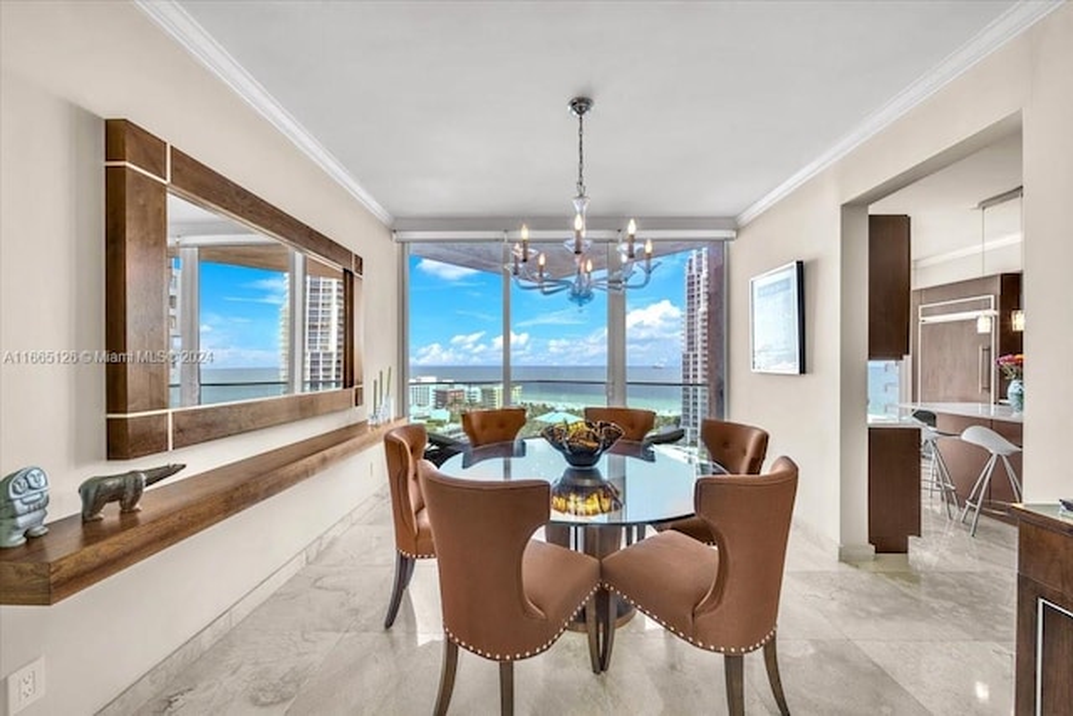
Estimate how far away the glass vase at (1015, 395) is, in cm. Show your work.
Endpoints: (1015, 378), (1015, 412)
Physical size ≈ 28.3 cm
Size in pixels = 412 - 378 = 34 px
Focal length ≈ 450 px
Distance = focal length · physical size / size in pixels = 450 · 28.3 / 34 = 374.6 cm
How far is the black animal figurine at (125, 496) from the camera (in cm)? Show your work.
Endpoints: (80, 485), (186, 467)
Physical size ≈ 33.8 cm
Size in pixels = √((186 - 80)² + (485 - 467)²) = 108 px
Distance = focal length · physical size / size in pixels = 450 · 33.8 / 108 = 140.8 cm
